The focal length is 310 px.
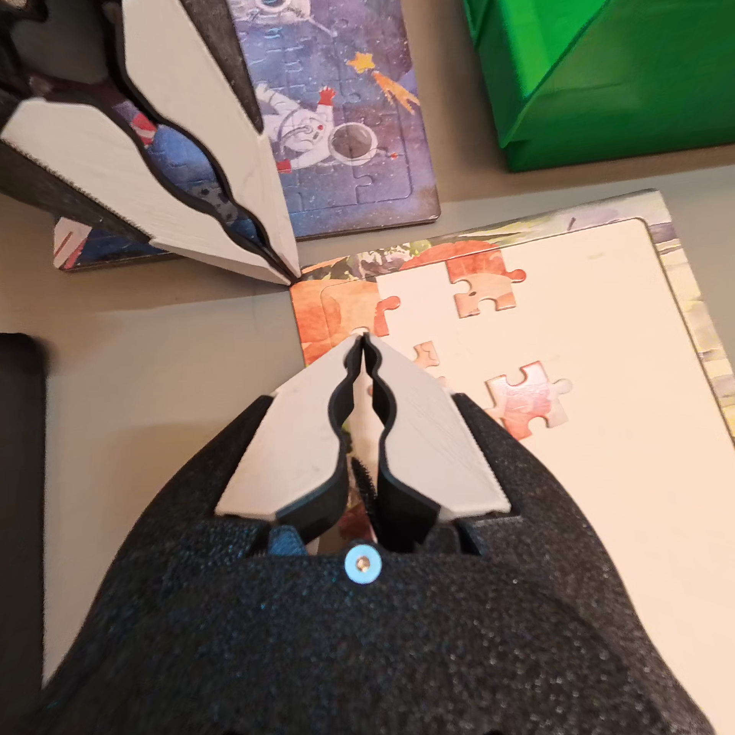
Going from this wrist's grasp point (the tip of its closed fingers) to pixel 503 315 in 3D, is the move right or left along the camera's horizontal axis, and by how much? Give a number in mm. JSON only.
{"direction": "right", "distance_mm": 75}

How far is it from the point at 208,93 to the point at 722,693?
319 mm

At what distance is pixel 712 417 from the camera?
6.24 inches

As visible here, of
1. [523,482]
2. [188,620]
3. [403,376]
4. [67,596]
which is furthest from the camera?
[67,596]

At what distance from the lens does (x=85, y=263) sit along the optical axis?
170 mm

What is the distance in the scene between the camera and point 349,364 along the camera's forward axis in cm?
11.4

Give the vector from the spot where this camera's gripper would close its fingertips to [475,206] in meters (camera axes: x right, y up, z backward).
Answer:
(0.063, 0.078, -0.026)

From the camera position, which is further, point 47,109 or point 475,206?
point 475,206

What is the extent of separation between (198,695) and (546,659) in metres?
0.046

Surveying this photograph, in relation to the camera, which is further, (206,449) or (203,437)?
(203,437)

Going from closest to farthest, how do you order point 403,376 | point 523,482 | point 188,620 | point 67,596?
point 188,620, point 523,482, point 403,376, point 67,596

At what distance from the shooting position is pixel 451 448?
0.077 meters

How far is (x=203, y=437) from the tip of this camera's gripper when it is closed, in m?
0.099

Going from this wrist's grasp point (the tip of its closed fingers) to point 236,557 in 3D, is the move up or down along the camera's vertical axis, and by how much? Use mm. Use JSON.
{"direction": "down", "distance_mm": 50}

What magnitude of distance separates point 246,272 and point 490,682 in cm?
15.6

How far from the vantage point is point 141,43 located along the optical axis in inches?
3.41

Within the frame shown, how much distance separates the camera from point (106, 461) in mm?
158

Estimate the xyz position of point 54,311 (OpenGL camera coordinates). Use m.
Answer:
(-0.173, 0.031, -0.170)

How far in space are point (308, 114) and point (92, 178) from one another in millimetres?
133

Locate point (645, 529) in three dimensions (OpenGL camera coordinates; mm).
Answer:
(136, -79, -150)

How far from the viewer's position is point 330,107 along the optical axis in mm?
183

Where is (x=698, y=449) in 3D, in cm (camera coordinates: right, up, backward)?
(16.7, -4.1, -15.6)

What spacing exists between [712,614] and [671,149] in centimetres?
24.4

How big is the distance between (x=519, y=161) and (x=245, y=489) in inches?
8.08

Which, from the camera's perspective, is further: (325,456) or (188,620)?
(325,456)

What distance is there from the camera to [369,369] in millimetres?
129

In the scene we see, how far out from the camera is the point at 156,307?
170 millimetres
